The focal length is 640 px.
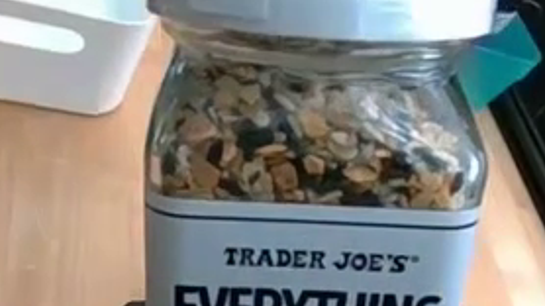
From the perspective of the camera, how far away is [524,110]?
571 millimetres

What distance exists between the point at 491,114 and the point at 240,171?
546mm

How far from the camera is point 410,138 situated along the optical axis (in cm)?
7.5

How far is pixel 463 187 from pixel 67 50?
1.065 feet

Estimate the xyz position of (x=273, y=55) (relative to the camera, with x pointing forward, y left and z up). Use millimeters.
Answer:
(73, 0, 11)

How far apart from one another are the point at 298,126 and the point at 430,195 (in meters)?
0.017

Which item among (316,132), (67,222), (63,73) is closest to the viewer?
(316,132)

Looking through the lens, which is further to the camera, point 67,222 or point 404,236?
point 67,222

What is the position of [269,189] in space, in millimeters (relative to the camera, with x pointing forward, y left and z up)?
(74, 0, -4)

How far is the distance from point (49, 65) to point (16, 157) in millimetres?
57

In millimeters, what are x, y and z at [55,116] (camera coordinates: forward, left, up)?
(395, 137, 23)

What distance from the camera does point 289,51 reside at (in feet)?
0.237

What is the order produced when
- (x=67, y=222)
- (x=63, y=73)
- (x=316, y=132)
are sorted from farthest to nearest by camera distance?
(x=63, y=73) → (x=67, y=222) → (x=316, y=132)

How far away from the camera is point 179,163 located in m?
0.075

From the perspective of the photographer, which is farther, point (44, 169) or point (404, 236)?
point (44, 169)

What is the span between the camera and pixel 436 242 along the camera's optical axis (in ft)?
0.251

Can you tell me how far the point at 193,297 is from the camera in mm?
78

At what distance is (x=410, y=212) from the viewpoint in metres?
0.075

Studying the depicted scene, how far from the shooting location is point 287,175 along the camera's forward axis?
74 millimetres

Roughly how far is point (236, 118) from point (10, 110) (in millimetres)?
349

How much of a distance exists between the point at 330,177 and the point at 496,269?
0.418 m

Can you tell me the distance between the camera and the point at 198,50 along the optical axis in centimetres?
7.7

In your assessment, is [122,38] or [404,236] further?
[122,38]
